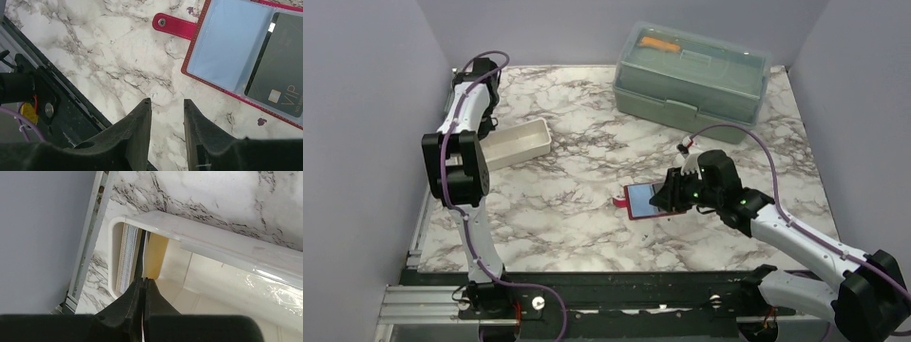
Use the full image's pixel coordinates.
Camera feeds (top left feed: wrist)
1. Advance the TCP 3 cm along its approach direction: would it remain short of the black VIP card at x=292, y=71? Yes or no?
Yes
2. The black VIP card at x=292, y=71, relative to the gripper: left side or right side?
right
